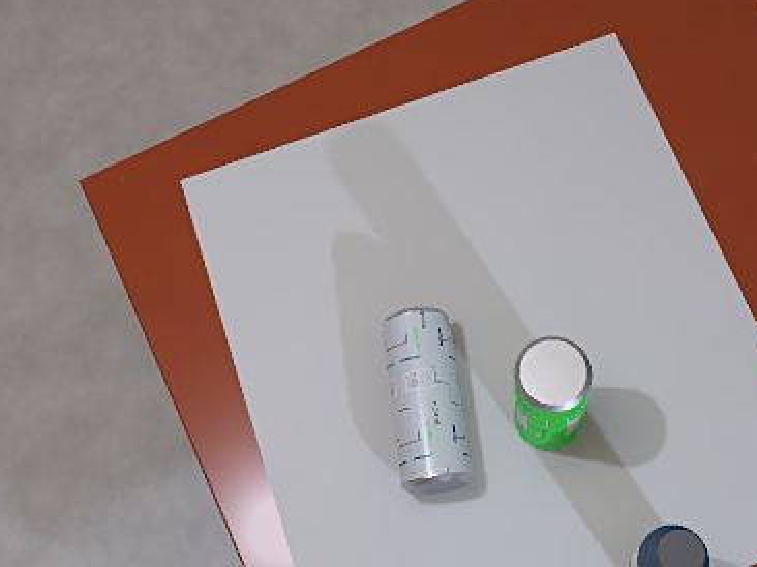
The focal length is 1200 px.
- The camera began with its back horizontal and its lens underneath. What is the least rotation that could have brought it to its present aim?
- approx. 20°
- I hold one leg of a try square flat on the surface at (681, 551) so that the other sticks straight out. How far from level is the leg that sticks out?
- approx. 90°
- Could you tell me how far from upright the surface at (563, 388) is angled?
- approx. 89°
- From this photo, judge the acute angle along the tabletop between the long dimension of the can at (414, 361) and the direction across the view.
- approx. 83°
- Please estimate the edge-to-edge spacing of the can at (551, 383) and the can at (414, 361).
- approx. 3.8 cm
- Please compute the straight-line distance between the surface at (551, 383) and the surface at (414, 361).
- approx. 13.4 cm
